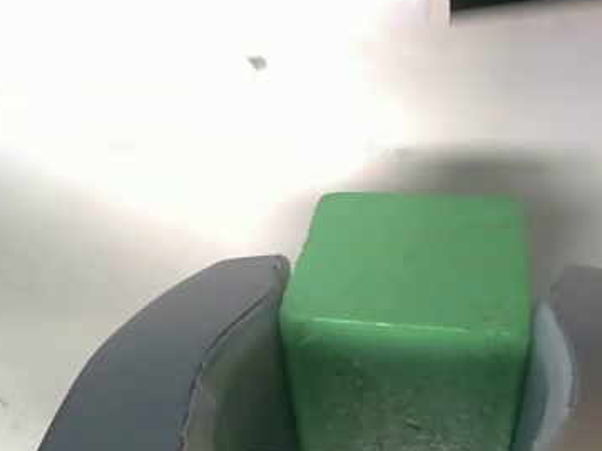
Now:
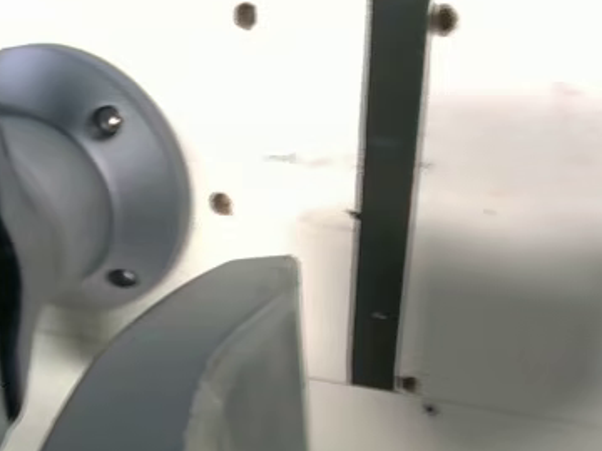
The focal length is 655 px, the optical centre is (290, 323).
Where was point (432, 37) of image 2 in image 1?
out of view
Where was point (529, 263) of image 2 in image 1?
out of view
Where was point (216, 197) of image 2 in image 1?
out of view
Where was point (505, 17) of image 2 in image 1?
out of view
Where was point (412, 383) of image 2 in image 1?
out of view
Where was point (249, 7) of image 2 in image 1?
out of view
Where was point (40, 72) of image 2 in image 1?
out of view
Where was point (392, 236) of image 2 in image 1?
out of view
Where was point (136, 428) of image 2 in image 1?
on the gripper
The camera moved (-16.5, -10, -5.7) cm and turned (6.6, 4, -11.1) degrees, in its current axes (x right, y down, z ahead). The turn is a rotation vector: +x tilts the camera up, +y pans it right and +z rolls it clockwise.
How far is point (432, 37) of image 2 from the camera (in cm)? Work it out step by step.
Same point in image 1: out of view, so can't triangulate
Depth by eye ≈ 20.3 cm
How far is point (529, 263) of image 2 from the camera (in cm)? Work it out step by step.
Same point in image 1: out of view, so can't triangulate
Depth by eye ≈ 22.9 cm
